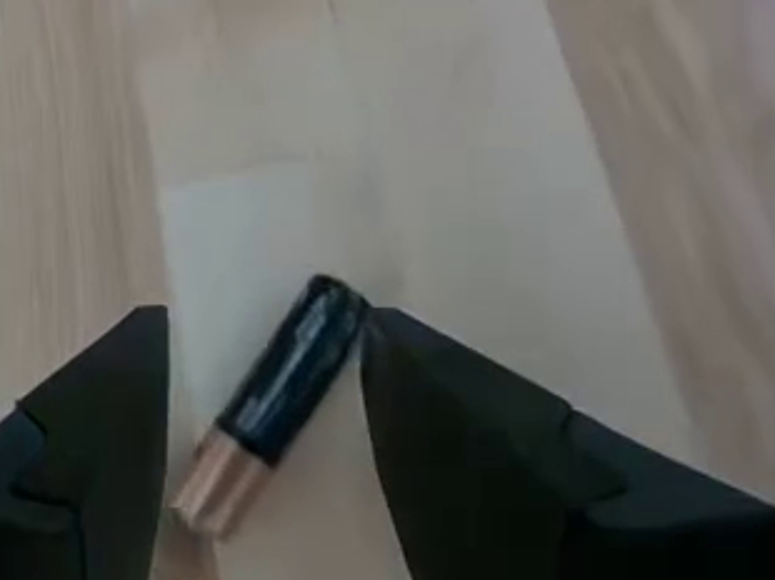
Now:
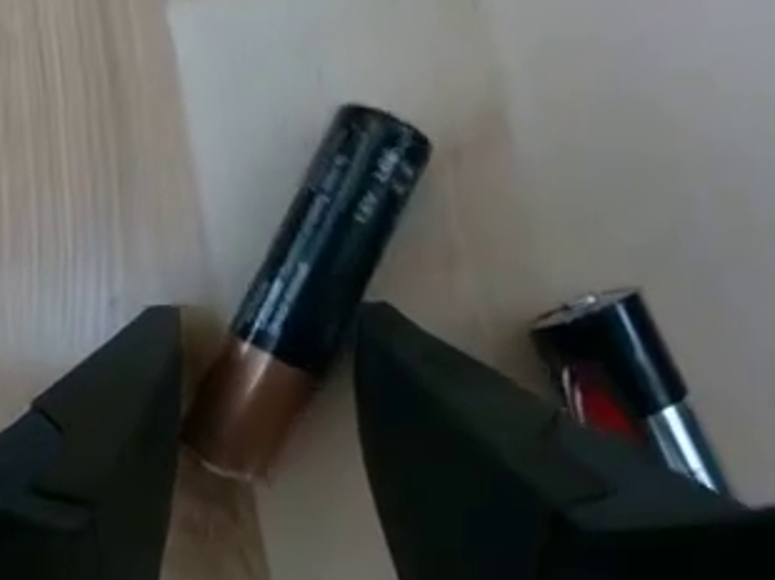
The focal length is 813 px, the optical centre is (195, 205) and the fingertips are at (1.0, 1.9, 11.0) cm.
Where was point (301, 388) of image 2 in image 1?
[261, 474]
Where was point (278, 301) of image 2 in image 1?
[252, 411]
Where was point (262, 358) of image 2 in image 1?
[236, 446]
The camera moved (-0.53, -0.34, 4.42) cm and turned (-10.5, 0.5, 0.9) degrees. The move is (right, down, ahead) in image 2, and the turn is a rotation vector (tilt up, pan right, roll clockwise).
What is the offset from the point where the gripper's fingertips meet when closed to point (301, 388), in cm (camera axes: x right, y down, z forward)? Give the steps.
In image 1: (261, 474)
Lens distortion: small
With the camera's turn undone = (261, 474) rotated by (10.5, -0.5, -0.9) degrees = (254, 315)
Parallax in y = 315 - 388 = -73 px
Pixels from centre = 315 - 205 = 110 px
Depth = (focal length × move down - pixels from centre × move ahead) / parallax = (813 × (-0.34) - 110 × 4.42) / (-73) = (-276.42 - 486.2) / (-73) = -762.62 / (-73) = 10.4 cm
Right of the camera = (x - centre x) × depth / focal length = (301 - 195) × 10.4 / 813 = 1.4 cm
Down from the camera = (y - centre y) × depth / focal length = (388 - 205) × 10.4 / 813 = 2.3 cm
Offset = (right, down, depth) - fingertips = (1.4, 2.3, 10.4) - (1.0, 1.9, 11.0) = (0.4, 0.4, -0.6) cm
Is that point where the fingertips would close? yes
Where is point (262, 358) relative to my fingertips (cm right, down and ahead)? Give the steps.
In image 1: (236, 446)
Lens distortion: small
With the camera's turn undone = (236, 446) rotated by (10.5, -0.5, -0.9) degrees = (230, 290)
Parallax in y = 290 - 358 = -68 px
Pixels from centre = 290 - 205 = 85 px
Depth = (focal length × move down - pixels from centre × move ahead) / parallax = (813 × (-0.34) - 85 × 4.42) / (-68) = (-276.42 - 375.7) / (-68) = -652.12 / (-68) = 9.6 cm
Right of the camera = (x - centre x) × depth / focal length = (262 - 195) × 9.6 / 813 = 0.8 cm
Down from the camera = (y - centre y) × depth / focal length = (358 - 205) × 9.6 / 813 = 1.8 cm
Offset = (right, down, depth) - fingertips = (0.8, 1.8, 9.6) - (1.0, 1.9, 11.0) = (-0.2, -0.1, -1.4) cm
Is that point where the fingertips would close? yes
